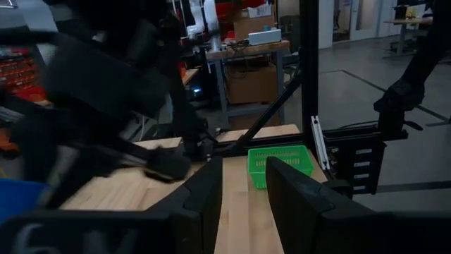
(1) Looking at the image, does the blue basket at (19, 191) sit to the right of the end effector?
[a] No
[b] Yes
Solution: [a]
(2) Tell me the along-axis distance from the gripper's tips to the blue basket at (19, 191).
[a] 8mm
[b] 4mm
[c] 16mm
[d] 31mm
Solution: [d]
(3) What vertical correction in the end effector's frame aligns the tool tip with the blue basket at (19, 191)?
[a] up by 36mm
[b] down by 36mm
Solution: [b]
